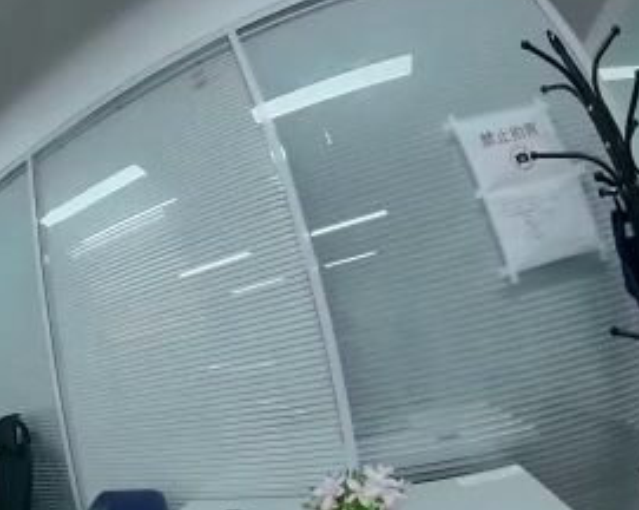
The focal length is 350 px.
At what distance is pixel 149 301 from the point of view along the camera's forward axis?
1111 mm

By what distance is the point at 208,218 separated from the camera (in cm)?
115.8

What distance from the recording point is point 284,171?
3.813 feet

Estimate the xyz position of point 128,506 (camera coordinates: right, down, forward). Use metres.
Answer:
(-0.544, 0.791, 0.819)

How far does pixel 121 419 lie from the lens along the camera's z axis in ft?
3.338

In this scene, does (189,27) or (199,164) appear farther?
(189,27)

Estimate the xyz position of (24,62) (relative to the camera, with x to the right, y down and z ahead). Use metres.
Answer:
(-1.542, -1.256, 1.544)

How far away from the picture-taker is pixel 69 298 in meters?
1.150

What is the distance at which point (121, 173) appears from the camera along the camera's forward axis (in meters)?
1.250

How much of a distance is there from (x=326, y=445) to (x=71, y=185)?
1.407 m

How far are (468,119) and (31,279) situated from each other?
172.1 cm

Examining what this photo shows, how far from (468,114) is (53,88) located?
1.792 meters

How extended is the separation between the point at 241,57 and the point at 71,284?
108.8 centimetres

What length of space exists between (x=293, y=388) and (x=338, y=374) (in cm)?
13.8

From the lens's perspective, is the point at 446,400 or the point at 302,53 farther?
the point at 302,53

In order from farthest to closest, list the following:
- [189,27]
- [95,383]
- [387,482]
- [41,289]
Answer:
[189,27] > [41,289] > [95,383] > [387,482]

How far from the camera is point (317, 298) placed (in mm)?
1051

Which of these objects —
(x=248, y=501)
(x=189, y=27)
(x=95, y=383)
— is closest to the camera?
(x=248, y=501)

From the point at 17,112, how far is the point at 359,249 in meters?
1.881

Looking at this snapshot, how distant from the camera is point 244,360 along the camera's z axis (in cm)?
103.8

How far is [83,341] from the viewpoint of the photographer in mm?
1101

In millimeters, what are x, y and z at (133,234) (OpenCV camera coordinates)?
(-654, -96, 1180)

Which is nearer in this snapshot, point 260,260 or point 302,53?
point 260,260
